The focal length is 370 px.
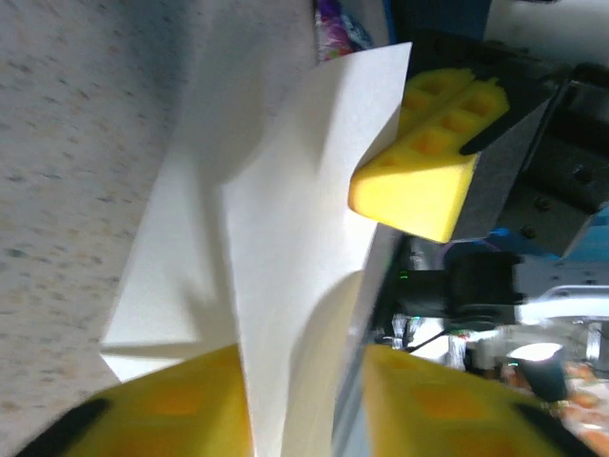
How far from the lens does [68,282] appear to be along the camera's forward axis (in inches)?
5.62

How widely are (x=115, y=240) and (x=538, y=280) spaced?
417mm

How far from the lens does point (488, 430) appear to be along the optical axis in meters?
0.057

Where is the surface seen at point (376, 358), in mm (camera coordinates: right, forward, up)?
(16, 81, -29)

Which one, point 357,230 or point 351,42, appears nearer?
point 357,230

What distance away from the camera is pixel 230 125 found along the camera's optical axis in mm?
232

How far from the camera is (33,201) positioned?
5.27 inches

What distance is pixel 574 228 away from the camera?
0.144 meters

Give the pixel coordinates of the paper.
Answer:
[286, 219]

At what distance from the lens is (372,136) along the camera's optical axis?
0.117 m

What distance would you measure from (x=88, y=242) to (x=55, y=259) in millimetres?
14

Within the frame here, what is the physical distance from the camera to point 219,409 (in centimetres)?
6.3

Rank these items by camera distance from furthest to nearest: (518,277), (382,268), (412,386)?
(382,268), (518,277), (412,386)

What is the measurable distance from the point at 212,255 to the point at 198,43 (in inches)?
4.80

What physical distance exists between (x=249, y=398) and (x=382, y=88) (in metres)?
0.092

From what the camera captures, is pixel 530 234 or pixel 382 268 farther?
pixel 382 268

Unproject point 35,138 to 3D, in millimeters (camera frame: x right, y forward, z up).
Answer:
(-99, 136, 33)

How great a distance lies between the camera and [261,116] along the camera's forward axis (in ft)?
0.857
